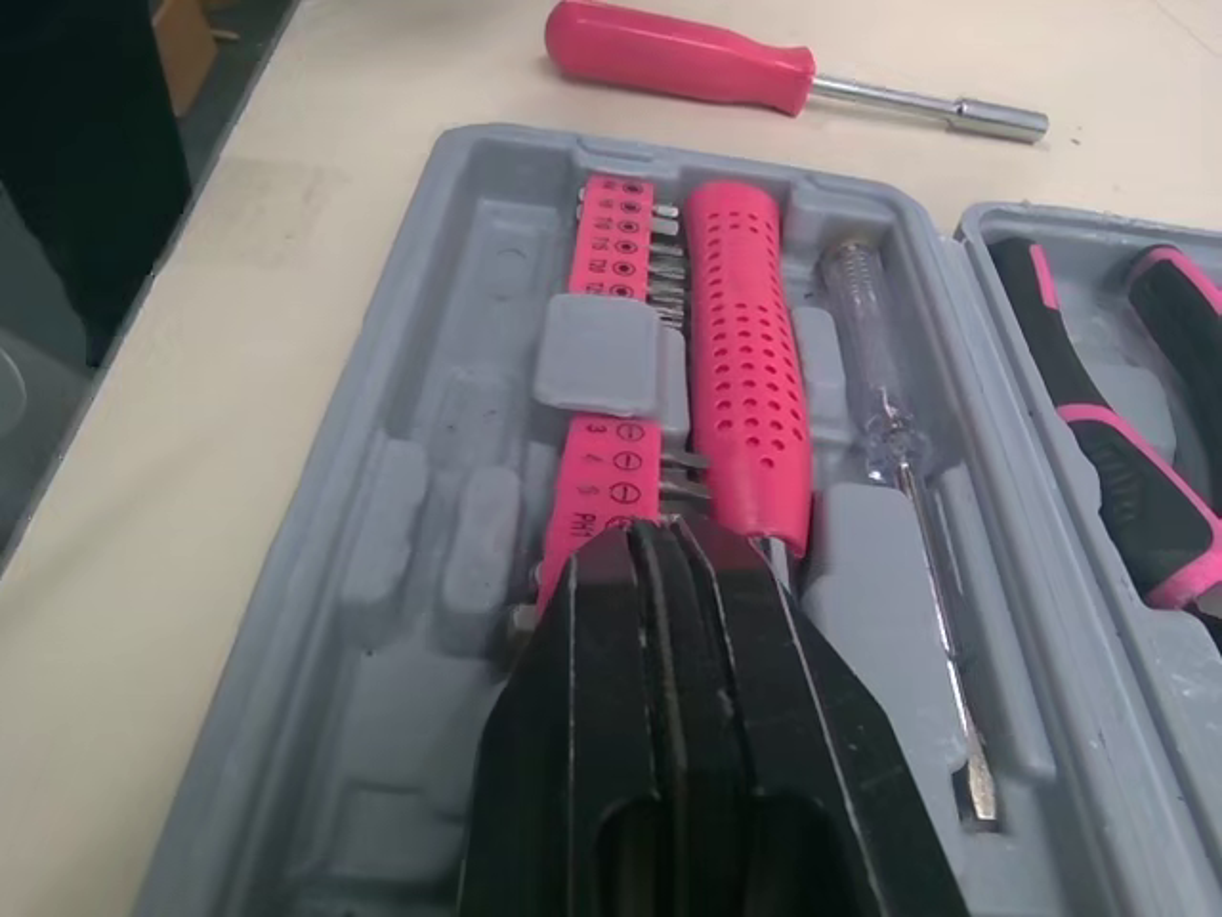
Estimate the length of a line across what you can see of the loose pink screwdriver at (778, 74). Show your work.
Physical size ≈ 17.2 cm
Edges: (546, 33), (1046, 123)
Apparent size = √((1046 - 546)² + (123 - 33)²) = 508 px
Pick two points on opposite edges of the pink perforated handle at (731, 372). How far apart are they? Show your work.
Physical size ≈ 2.1 cm
Edges: (693, 377), (799, 364)
Apparent size = √((799 - 693)² + (377 - 364)²) = 107 px
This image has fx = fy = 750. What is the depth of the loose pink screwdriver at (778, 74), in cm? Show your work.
Distance from the camera = focal length · physical size / apparent size = 750 · 17.2 / 508 = 25.4 cm
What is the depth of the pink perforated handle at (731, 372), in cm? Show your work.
Distance from the camera = focal length · physical size / apparent size = 750 · 2.1 / 107 = 14.7 cm
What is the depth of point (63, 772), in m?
0.10
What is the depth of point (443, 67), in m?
0.24
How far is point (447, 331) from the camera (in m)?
0.15
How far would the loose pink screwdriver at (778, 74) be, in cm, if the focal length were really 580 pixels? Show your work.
Distance from the camera = focal length · physical size / apparent size = 580 · 17.2 / 508 = 19.6 cm
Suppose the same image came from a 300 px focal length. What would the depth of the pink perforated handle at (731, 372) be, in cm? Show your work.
Distance from the camera = focal length · physical size / apparent size = 300 · 2.1 / 107 = 5.9 cm
